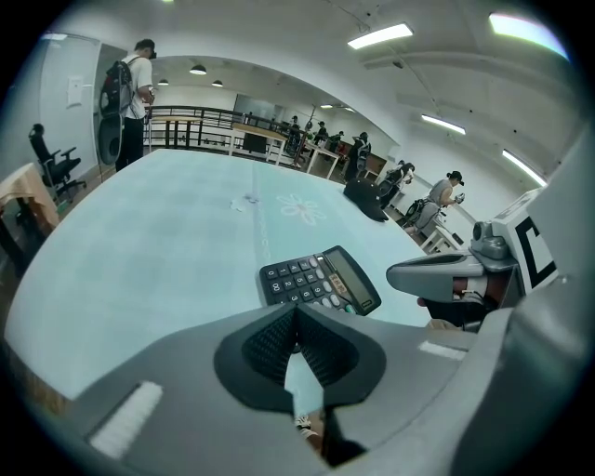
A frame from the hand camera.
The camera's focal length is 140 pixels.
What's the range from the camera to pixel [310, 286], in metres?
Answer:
Pixel [310, 286] sits about 0.183 m away.
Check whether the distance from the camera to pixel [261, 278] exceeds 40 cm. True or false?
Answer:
False.
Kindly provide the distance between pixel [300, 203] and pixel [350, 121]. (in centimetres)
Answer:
About 720.1 cm.
